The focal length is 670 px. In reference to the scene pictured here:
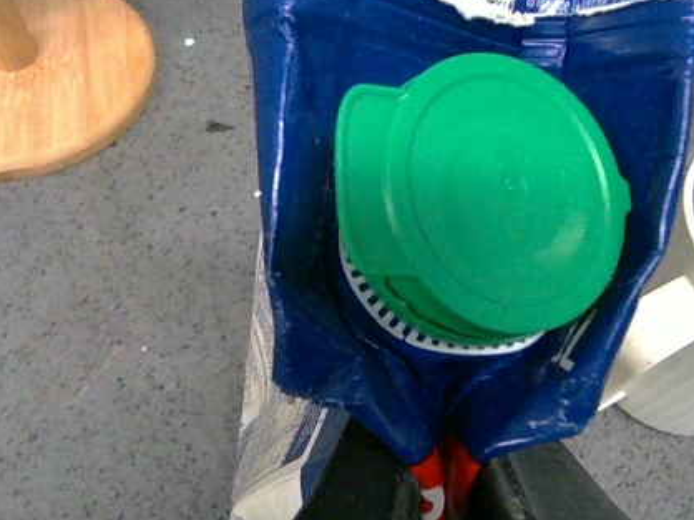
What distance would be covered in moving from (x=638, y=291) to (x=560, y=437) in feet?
0.057

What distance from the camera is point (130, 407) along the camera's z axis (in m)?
0.247

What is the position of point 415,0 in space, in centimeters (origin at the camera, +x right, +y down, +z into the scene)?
(0.8, -2.9, 7.3)

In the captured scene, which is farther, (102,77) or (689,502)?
(102,77)

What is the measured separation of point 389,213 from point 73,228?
0.255m

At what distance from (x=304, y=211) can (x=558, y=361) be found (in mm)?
31

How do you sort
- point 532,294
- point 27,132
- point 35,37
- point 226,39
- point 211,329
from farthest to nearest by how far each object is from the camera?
point 226,39
point 35,37
point 27,132
point 211,329
point 532,294

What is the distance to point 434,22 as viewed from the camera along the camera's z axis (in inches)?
2.92

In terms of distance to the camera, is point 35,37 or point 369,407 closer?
point 369,407

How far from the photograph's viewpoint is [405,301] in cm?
6.5

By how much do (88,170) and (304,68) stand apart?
10.28 inches

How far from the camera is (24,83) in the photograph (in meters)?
0.310

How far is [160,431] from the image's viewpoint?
24.4cm

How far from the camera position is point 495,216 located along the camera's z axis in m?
0.063

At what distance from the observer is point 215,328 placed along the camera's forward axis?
0.267 meters

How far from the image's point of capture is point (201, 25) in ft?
1.167

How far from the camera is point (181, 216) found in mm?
293

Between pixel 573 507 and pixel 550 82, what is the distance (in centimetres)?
4.3

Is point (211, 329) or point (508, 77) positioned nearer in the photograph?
point (508, 77)

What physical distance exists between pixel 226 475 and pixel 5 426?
0.081m

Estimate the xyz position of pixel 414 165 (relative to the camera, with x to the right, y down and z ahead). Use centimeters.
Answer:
(0.6, -0.9, 6.2)

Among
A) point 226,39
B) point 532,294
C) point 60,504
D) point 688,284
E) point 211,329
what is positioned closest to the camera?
point 532,294

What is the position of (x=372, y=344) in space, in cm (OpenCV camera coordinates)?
(0.3, 0.9, 7.3)
